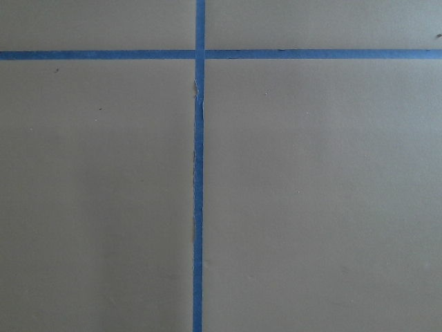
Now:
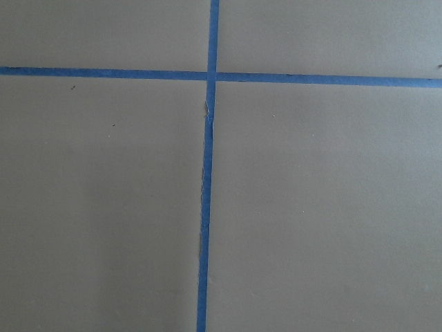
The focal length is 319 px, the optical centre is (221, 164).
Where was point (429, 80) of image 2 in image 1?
[427, 51]
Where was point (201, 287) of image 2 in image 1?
[196, 271]
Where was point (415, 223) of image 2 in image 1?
[414, 200]
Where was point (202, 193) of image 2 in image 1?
[194, 176]
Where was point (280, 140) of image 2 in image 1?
[273, 118]
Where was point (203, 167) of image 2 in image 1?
[194, 150]
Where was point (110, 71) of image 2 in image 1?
[94, 52]
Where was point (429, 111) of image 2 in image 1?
[428, 84]
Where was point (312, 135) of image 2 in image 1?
[306, 112]
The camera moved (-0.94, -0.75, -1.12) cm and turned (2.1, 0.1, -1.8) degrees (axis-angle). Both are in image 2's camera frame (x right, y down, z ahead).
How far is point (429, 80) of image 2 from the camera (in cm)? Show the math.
Same point in image 1: (427, 51)
Lens distortion: small
With the camera's turn undone = (427, 51) rotated by (-2.1, -0.1, 1.8) degrees = (427, 71)
Parallax in y = 71 - 80 = -9 px, too small to triangulate
Depth by eye ≈ 36.0 cm
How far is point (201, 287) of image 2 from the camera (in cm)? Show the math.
Same point in image 1: (196, 271)
Lens distortion: small
With the camera's turn undone = (196, 271) rotated by (-2.1, -0.1, 1.8) degrees = (192, 283)
Parallax in x = 192 - 201 = -9 px, too small to triangulate
Depth by eye ≈ 35.7 cm
